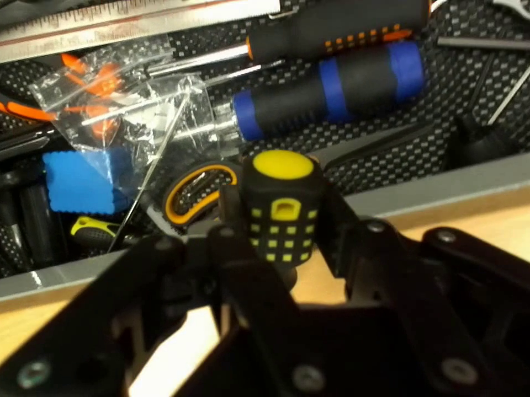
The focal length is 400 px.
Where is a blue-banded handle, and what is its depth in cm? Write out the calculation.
Position in the image: (357, 83)
Opposite edges: (236, 115), (423, 68)
Size in pixels = sqrt((423 - 236)^2 + (115 - 68)^2) = 193 px
True size: about 11.4 cm
Distance from the camera = focal length * true size / size in pixels = 400 * 11.4 / 193 = 23.6 cm
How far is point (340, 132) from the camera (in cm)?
27.7
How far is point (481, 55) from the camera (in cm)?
24.3
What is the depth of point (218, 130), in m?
0.28
